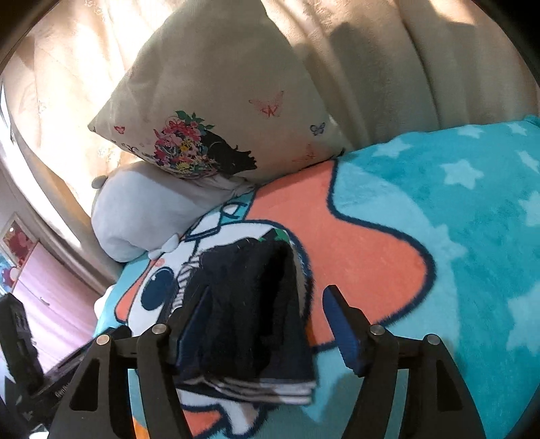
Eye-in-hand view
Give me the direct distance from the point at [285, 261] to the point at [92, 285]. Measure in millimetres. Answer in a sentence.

The vector from the point at [285, 261] to the point at [92, 285] has a length of 1601 millimetres.

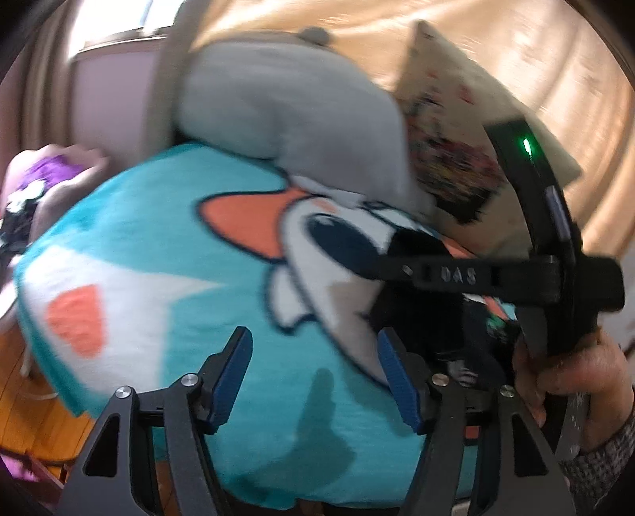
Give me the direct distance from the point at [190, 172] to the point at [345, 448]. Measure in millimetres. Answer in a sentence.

The vector from the point at [190, 172] to the point at [345, 448] has a length of 301 millimetres.

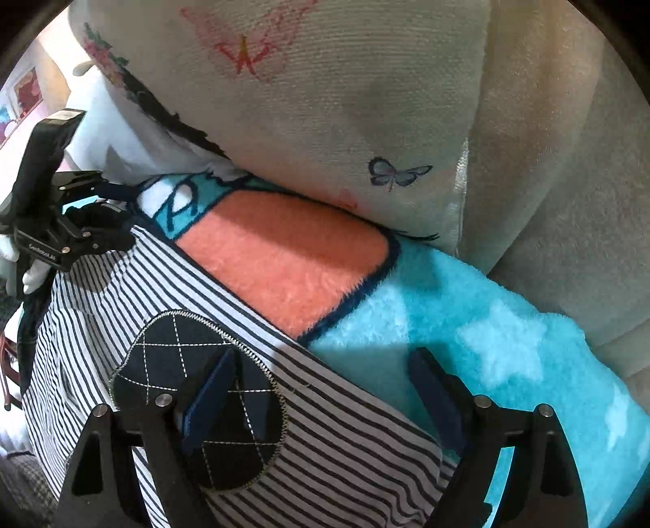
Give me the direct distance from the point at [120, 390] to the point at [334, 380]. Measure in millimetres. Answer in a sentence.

The vector from the point at [120, 390] to the point at [334, 380] has a length of 135 millimetres.

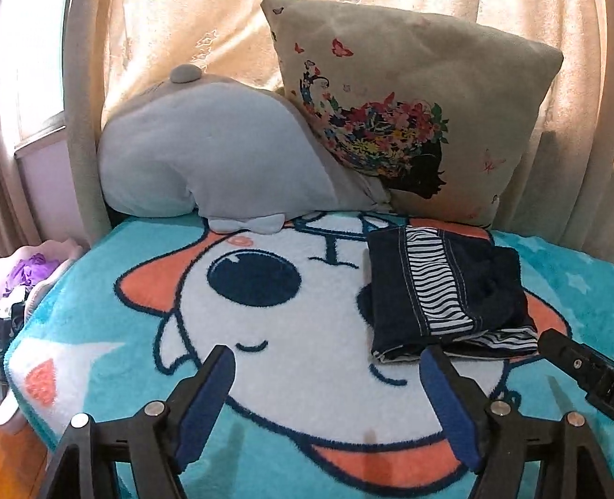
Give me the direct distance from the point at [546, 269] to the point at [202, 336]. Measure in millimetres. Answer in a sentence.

The vector from the point at [546, 269] to the point at [202, 336] has a length of 449 millimetres.

